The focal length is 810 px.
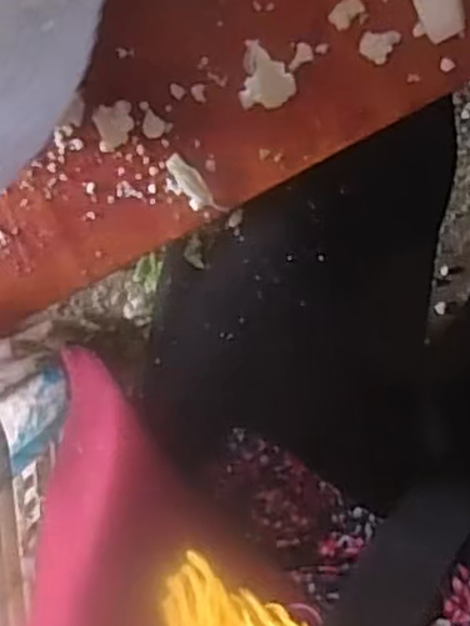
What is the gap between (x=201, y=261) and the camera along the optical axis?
345mm

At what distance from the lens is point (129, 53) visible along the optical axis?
0.324 m

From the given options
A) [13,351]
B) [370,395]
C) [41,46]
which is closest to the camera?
[41,46]

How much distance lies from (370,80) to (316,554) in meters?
0.189

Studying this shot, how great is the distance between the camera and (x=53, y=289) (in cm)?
34.3

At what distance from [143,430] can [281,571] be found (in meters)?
0.083

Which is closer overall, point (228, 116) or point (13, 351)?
point (228, 116)

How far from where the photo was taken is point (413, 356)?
1.296 feet

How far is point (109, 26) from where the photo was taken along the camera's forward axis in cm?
32.2

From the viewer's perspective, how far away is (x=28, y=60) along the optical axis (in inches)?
9.93

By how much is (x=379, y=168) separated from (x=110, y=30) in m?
0.153

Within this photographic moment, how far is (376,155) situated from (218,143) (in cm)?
10.9

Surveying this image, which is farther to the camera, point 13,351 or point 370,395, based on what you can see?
point 13,351

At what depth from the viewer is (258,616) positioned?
0.644 feet

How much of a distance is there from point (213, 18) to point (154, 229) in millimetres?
89

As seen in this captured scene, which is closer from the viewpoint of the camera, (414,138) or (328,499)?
(328,499)

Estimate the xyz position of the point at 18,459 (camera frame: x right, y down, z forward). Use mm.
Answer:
(-140, 94, 529)

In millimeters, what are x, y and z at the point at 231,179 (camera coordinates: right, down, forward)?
(-1, -55, 326)

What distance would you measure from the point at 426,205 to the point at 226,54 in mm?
143

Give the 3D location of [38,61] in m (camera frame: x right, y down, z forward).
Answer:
(-0.064, -0.081, 0.255)

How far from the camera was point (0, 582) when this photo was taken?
47.7 centimetres

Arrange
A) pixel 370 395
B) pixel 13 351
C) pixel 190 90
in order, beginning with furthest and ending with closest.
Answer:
pixel 13 351, pixel 370 395, pixel 190 90

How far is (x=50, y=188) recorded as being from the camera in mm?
336
